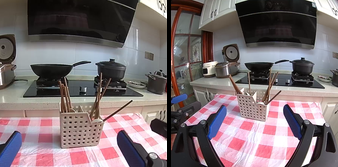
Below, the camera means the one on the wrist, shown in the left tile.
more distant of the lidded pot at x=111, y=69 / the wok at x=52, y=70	The lidded pot
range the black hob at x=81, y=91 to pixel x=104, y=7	72.8 centimetres
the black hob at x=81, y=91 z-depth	68.5 centimetres
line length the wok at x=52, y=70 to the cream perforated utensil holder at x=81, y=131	45.3 centimetres
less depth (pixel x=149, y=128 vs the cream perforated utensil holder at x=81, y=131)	The cream perforated utensil holder at x=81, y=131
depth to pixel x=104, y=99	64.0 centimetres
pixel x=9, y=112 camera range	49.7 centimetres
